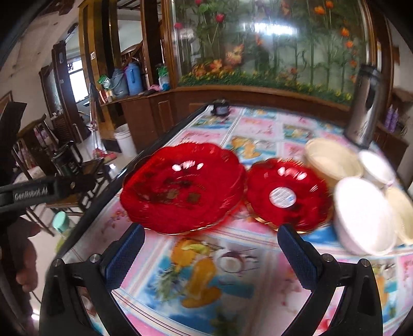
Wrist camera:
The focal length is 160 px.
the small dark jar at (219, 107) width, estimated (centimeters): 6.0
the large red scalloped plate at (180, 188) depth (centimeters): 28.9
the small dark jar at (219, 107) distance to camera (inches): 21.0
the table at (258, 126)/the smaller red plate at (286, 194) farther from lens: table
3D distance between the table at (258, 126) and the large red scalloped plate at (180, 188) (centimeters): 33.0
